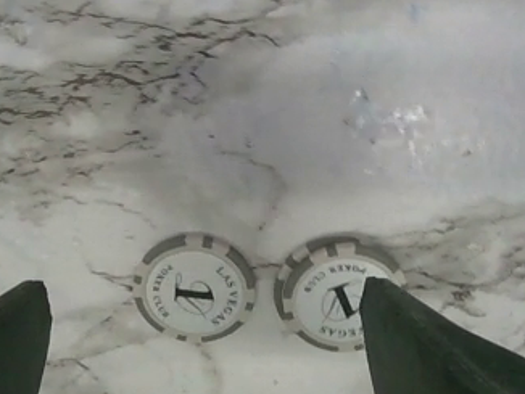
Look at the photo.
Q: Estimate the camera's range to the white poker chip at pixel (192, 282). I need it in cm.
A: 20.7 centimetres.
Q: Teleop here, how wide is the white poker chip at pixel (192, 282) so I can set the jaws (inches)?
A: 1.6 inches.
